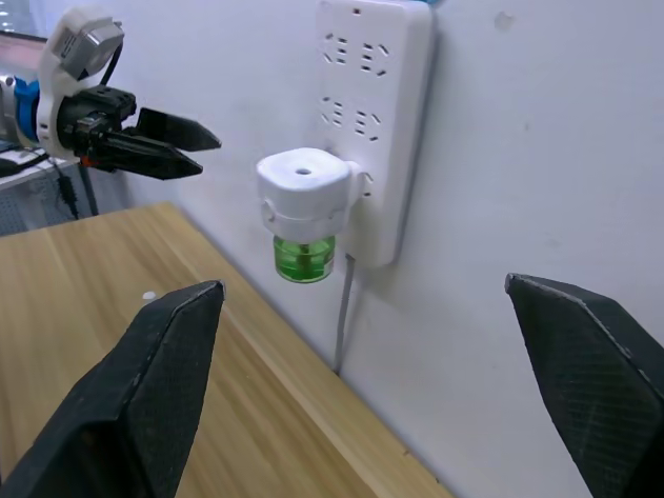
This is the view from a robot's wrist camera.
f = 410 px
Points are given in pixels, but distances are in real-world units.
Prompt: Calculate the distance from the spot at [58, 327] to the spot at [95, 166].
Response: Best guess: 8.8 in.

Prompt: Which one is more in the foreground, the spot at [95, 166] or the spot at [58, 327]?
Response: The spot at [95, 166], I think.

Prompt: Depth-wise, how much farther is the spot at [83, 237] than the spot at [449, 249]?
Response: 12.6 in more distance.

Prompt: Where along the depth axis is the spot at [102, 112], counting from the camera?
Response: Around 12.3 in.

